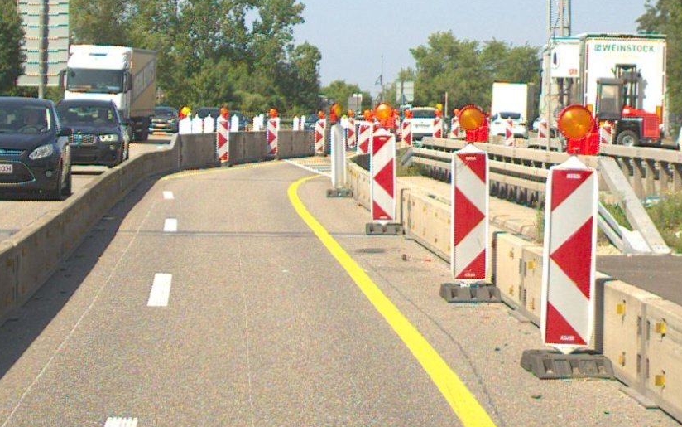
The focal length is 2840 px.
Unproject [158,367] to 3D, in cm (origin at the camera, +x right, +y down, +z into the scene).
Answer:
(-105, 88, 1637)

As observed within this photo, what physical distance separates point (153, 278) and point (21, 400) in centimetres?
998

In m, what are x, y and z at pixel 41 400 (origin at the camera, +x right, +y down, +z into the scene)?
(-1.54, 0.95, 14.62)

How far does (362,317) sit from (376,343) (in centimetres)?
207

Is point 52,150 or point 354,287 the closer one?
point 354,287

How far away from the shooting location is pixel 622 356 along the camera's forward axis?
16483mm

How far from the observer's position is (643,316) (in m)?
16.0

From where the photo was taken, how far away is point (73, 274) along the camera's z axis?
24.4m

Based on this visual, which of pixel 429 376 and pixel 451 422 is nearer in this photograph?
pixel 451 422

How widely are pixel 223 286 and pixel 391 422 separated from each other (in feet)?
32.3

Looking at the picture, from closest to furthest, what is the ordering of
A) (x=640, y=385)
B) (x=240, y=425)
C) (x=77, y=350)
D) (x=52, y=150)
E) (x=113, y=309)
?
(x=240, y=425)
(x=640, y=385)
(x=77, y=350)
(x=113, y=309)
(x=52, y=150)

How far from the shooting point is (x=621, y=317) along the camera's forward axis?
1649 centimetres

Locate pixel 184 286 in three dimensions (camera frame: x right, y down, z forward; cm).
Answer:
(-129, 60, 2346)

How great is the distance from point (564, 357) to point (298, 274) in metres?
9.27

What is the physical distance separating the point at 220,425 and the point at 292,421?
44 cm

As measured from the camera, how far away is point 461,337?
18.7m

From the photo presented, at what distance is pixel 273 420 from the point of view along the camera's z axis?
13769 mm

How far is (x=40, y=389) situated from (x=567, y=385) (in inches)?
113

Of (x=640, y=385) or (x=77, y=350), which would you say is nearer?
(x=640, y=385)

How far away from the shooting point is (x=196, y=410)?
46.7ft

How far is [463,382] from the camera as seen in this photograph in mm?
15710

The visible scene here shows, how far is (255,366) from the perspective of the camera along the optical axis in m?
16.5

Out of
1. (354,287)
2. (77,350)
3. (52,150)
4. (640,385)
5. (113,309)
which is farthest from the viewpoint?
(52,150)
